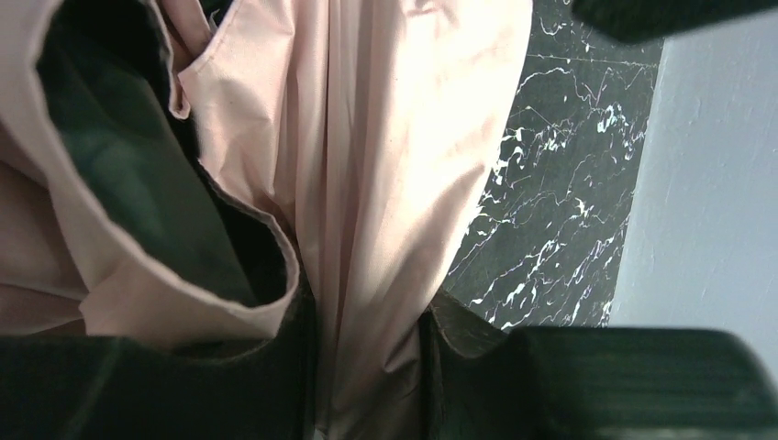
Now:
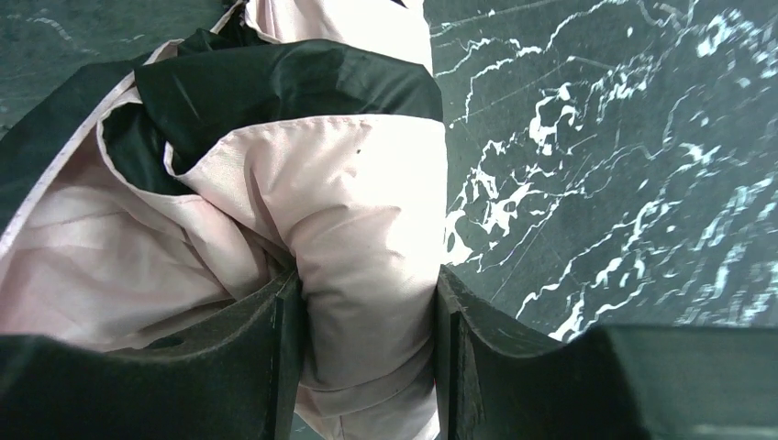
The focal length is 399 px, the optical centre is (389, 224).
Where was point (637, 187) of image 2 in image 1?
[545, 226]
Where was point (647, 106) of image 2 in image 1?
[563, 162]
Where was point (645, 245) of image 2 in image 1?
[540, 275]
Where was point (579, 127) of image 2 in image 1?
[522, 167]
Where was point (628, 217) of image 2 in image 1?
[535, 250]
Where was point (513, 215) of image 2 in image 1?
[466, 232]
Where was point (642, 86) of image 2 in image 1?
[563, 145]
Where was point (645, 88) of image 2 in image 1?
[565, 147]
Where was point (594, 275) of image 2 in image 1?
[506, 295]
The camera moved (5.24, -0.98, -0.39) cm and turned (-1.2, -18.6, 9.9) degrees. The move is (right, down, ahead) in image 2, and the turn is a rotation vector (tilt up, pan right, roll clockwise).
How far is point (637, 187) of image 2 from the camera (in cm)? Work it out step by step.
Match in image 1: (545, 226)
Lens distortion: small
With the camera's turn undone = (545, 226) rotated by (1.2, 18.6, -9.9) degrees = (719, 172)
Shift in x = 719 - 637 = 82 px
Pixels from centre = 719 - 389 = 330 px
Depth = (focal length * move right - pixels from centre * move ahead) / shift = (399 * 5.24 - 330 * (-0.39)) / 82 = (2090.76 - (-128.7)) / 82 = 2219.46 / 82 = 27.1 cm
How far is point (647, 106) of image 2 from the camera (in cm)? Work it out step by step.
Match in image 1: (563, 162)
Lens distortion: small
With the camera's turn undone = (563, 162) rotated by (1.2, 18.6, -9.9) degrees = (732, 89)
Shift in x = 732 - 647 = 85 px
Pixels from centre = 732 - 389 = 343 px
Depth = (focal length * move right - pixels from centre * move ahead) / shift = (399 * 5.24 - 343 * (-0.39)) / 85 = (2090.76 - (-133.77)) / 85 = 2224.53 / 85 = 26.2 cm
